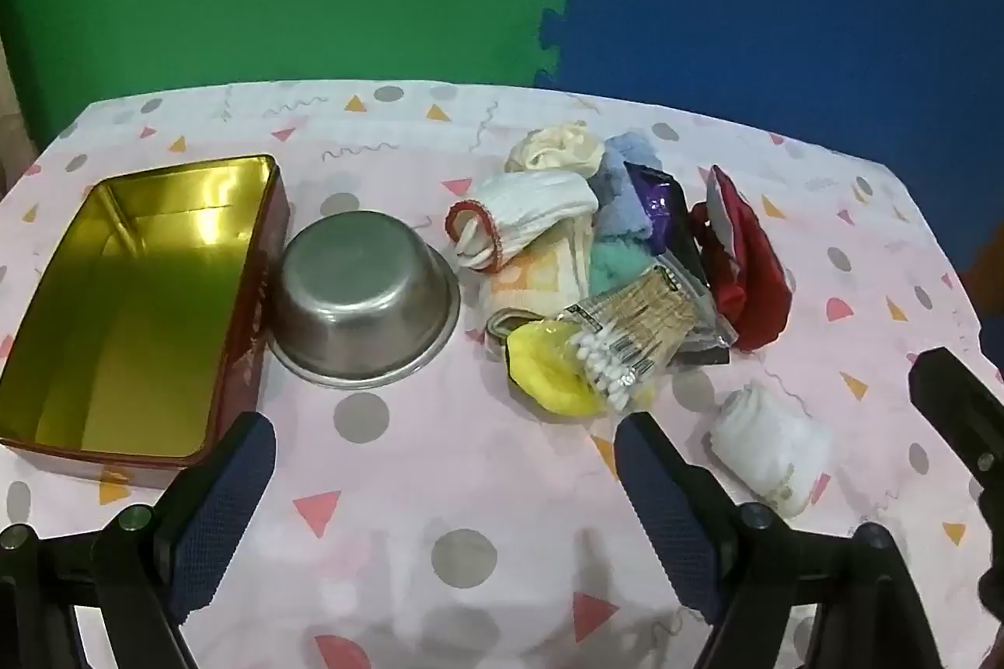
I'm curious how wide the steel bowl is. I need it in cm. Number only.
11.7
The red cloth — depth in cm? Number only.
25.4
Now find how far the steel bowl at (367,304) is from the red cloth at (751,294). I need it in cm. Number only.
23.3
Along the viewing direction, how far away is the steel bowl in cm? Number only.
26.1
